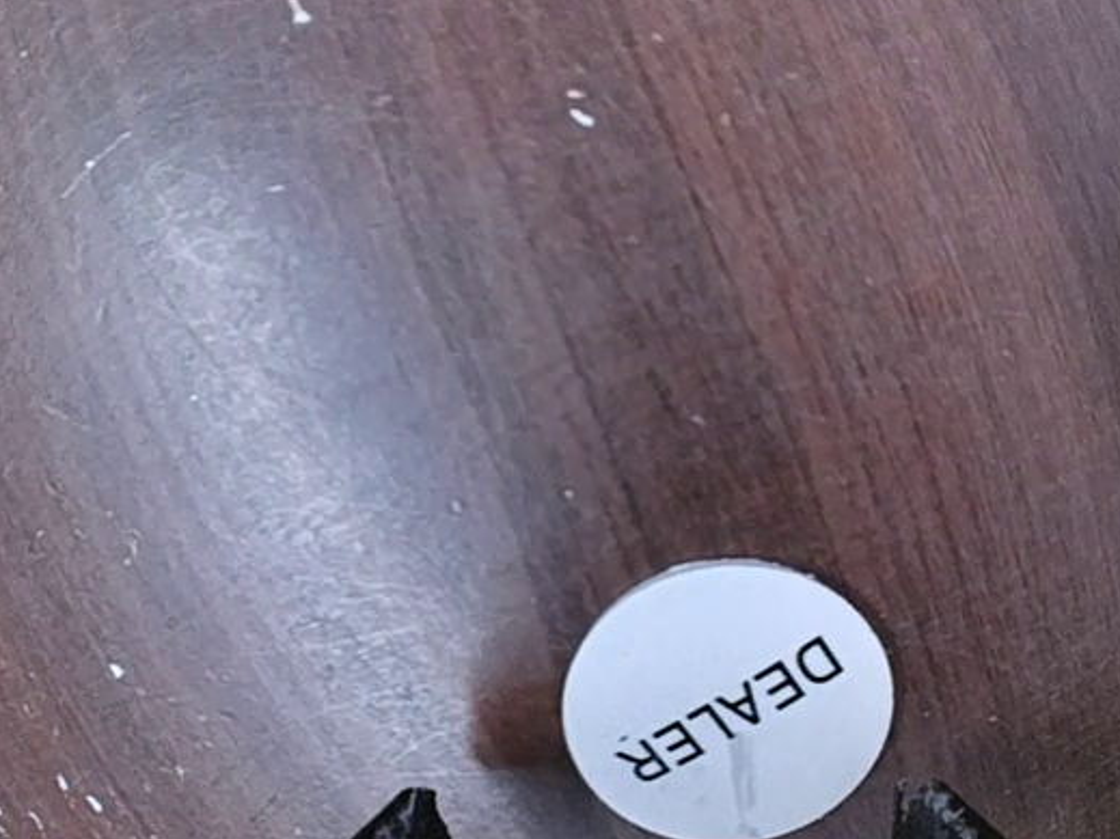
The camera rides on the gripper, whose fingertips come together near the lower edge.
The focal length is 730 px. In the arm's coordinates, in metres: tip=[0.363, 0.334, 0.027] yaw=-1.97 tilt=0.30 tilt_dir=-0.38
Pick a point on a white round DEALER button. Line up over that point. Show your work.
White round DEALER button: pixel (726, 702)
Going straight down, the gripper lands at: (674, 786)
Error right in the picture ≈ 0.008 m
Error up in the picture ≈ 0.015 m
Picture right, in the arm's axes = (cos(yaw), sin(yaw)) = (cos(-1.97), sin(-1.97)) = (-0.389, -0.921)
Picture up, in the arm's axes = (-sin(yaw), cos(yaw)) = (0.921, -0.389)
Move = error right * picture right + error up * picture up = 0.008 * (-0.389, -0.921) + 0.015 * (0.921, -0.389) = (0.011, -0.013) m
New position = tip + move = (0.363, 0.334) + (0.011, -0.013) = (0.374, 0.321) m
Length of the move = sqrt(0.011^2 + (-0.013)^2) = 0.017 m
Lined up before the move (within 0.02 m)? 0.017 < 0.02, so yes
